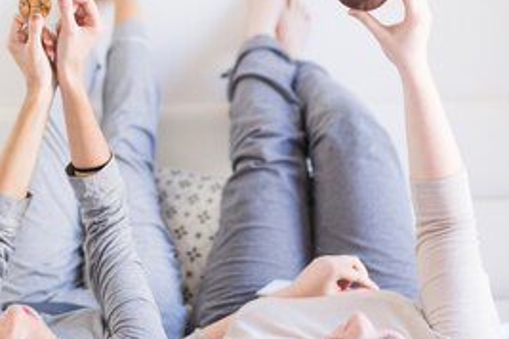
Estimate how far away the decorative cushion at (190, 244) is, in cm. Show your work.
Endpoints: (205, 175), (188, 306)
Actual size: about 26.8 cm
Apparent size = sqrt((205 - 188)^2 + (306 - 175)^2) = 132 px
Focal length: about 1050 px
Depth = focal length * actual size / apparent size = 1050 * 26.8 / 132 = 213.2 cm
